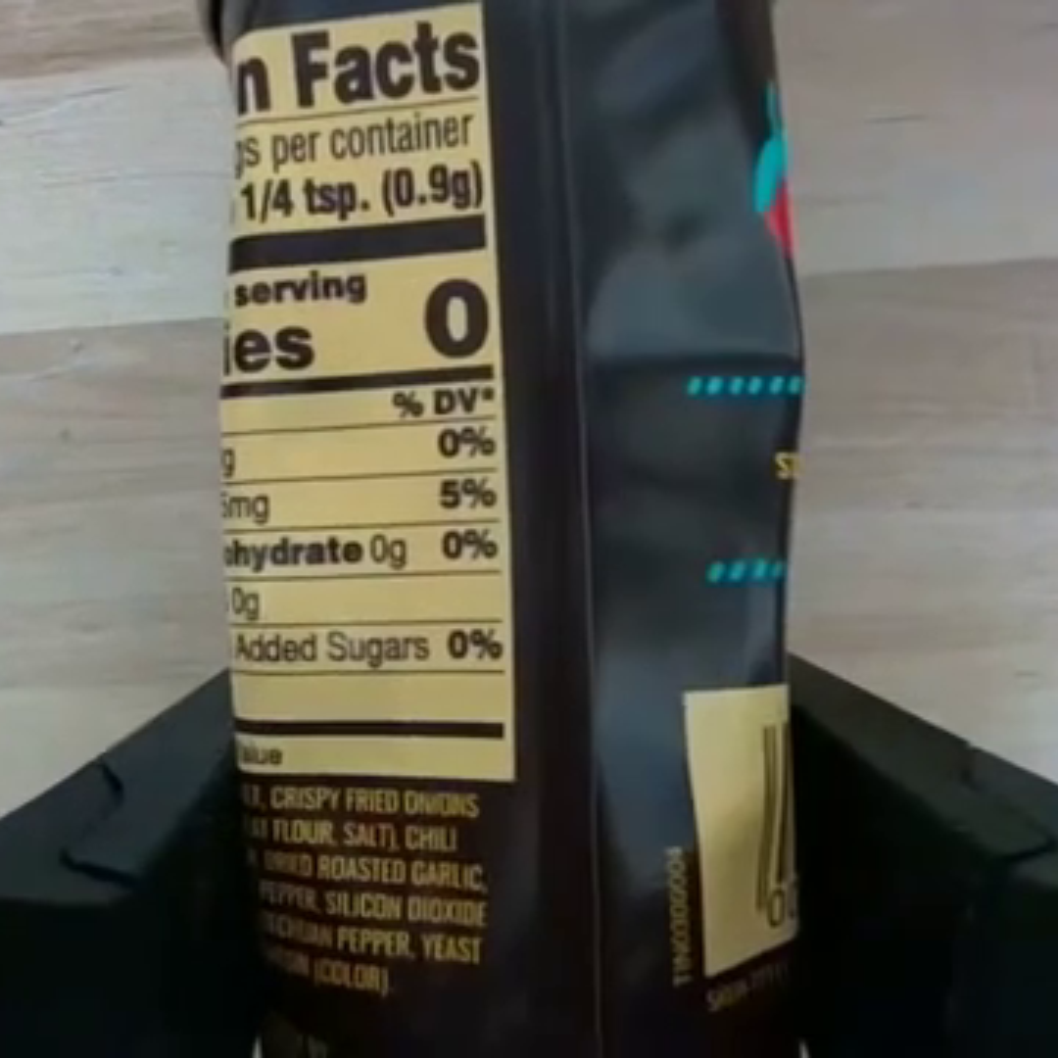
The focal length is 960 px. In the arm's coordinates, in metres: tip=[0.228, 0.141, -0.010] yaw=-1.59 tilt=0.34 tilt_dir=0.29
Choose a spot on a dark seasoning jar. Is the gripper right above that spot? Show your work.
Dark seasoning jar: at (509, 501)
Where the gripper would land: (522, 687)
Error right in the image ≈ 0.000 m
Error up in the image ≈ 0.021 m
Image right, in the arm's axes = (cos(yaw), sin(yaw)) = (cos(-1.59), sin(-1.59)) = (-0.019, -1.000)
Image up, in the arm's axes = (-sin(yaw), cos(yaw)) = (1.000, -0.019)
Move = error right × image right + error up × image up = 0.000 × (-0.019, -1.000) + 0.021 × (1.000, -0.019) = (0.021, 0.000) m
Target = tip + move = (0.228, 0.141) + (0.021, 0.000) = (0.249, 0.141) m
Length of the move = √(0.021² + 0.000²) = 0.021 m
Lined up (within 0.02 m)? 0.021 ≥ 0.02, so no
